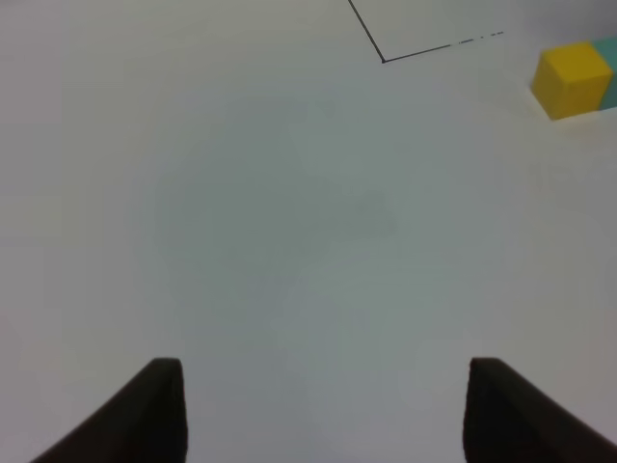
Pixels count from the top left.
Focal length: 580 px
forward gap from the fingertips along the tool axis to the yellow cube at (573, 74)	36.7 centimeters
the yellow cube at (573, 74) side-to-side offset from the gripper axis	right 20.0 centimeters
